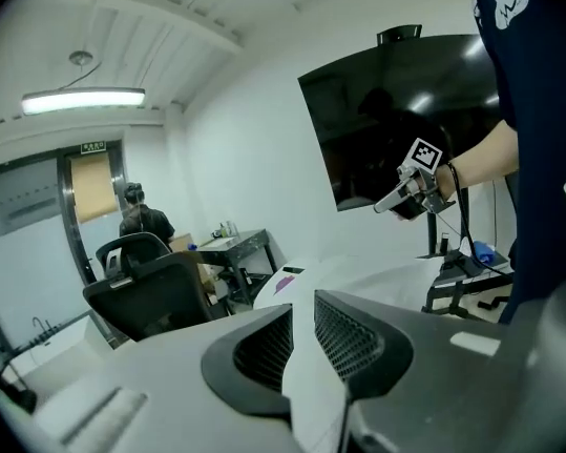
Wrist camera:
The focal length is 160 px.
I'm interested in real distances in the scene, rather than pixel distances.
1. From the spot at pixel (194,217), how far is the spot at pixel (341,221)?
about 185.1 centimeters
2. In terms of distance from the camera, does the spot at pixel (284,134) exceed the spot at pixel (344,198)? (Y/N)
Y
3. Taking 200 centimeters as the threshold, is the spot at pixel (364,243) beyond it from the camera? (Y/N)
N
